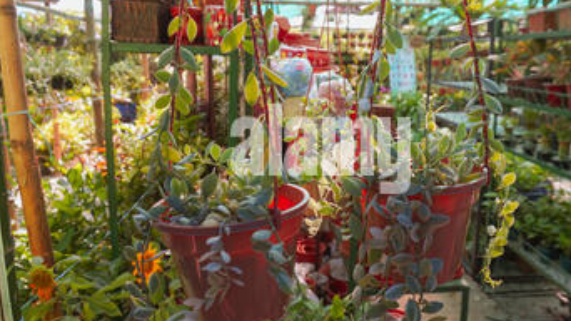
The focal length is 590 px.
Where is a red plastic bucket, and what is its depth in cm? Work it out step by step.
Position in the image: (242, 258)
Edge pixels: (201, 313), (309, 196)
Apparent size = √((309 - 201)² + (313 - 196)²) = 159 px
Physical size ≈ 27.9 cm
Depth = focal length × physical size / apparent size = 590 × 27.9 / 159 = 103.5 cm
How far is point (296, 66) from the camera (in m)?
1.926
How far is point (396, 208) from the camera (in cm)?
100.8
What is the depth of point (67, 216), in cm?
182.8
